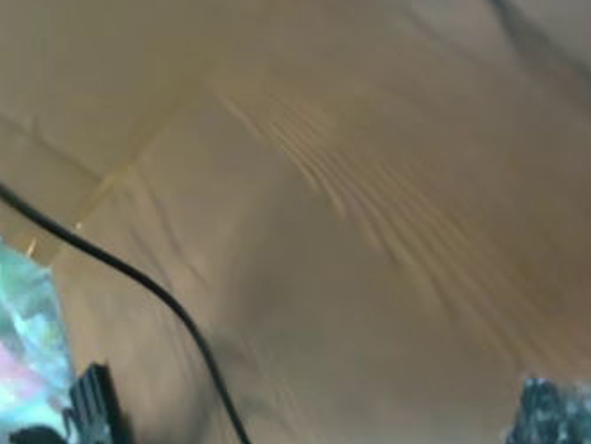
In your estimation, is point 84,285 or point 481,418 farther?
point 84,285

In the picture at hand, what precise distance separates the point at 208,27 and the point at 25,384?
0.851m

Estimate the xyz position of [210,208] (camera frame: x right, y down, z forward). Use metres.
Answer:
(-0.123, -0.019, 0.816)

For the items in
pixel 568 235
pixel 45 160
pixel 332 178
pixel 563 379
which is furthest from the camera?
pixel 45 160

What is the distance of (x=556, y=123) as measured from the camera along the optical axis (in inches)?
21.45

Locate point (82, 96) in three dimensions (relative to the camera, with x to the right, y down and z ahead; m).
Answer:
(-0.363, -0.213, 0.954)

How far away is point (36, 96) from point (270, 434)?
0.680 meters

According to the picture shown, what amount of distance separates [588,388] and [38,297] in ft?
3.295

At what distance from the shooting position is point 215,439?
2.001 ft

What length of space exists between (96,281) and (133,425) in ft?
0.983

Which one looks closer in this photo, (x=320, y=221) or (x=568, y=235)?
(x=568, y=235)

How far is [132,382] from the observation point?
0.745 metres

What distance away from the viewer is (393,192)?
623mm

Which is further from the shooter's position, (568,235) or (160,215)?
(160,215)

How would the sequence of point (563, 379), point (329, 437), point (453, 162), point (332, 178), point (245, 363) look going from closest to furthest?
point (563, 379)
point (329, 437)
point (453, 162)
point (245, 363)
point (332, 178)

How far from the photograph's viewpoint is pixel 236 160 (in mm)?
829

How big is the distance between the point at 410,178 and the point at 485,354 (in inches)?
8.18

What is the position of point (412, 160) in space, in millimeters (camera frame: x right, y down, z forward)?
(122, -64, 627)

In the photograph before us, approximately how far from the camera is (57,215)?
40.93 inches

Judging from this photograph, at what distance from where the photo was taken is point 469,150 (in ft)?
1.935

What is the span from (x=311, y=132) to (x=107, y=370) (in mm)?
435

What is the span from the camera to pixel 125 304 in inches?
33.04

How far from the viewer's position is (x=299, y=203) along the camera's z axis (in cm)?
70.6
